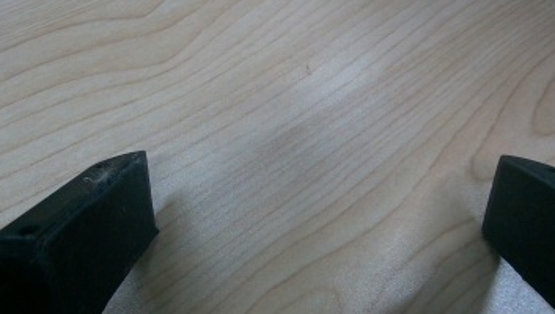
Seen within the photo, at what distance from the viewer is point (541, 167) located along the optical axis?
2.87 inches

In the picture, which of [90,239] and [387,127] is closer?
[90,239]

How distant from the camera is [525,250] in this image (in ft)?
0.236

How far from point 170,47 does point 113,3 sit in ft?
0.111

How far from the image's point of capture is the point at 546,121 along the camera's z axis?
0.108 meters

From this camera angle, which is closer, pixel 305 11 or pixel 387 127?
pixel 387 127

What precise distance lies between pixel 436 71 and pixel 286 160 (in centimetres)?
6.3

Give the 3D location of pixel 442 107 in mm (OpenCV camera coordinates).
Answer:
(55, -16, 111)

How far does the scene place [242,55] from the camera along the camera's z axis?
0.399 feet

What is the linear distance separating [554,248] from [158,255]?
9.2 cm

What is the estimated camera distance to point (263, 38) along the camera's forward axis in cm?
12.5

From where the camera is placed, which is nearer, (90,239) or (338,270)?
(90,239)

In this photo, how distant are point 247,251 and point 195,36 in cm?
8.0

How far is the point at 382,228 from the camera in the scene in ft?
0.312

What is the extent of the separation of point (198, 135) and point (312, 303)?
6.0 cm

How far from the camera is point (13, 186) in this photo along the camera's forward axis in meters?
0.103

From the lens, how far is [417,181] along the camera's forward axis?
0.101 m

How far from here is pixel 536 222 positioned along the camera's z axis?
2.72 inches

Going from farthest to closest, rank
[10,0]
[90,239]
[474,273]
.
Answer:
[10,0], [474,273], [90,239]

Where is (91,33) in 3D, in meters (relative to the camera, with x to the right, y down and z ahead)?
(-0.069, -0.046, 0.127)

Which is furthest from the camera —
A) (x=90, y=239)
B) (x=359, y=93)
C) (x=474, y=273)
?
(x=359, y=93)

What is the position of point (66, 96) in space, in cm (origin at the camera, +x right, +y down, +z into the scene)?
(-7.1, -2.0, 11.6)

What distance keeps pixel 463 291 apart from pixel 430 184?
30mm
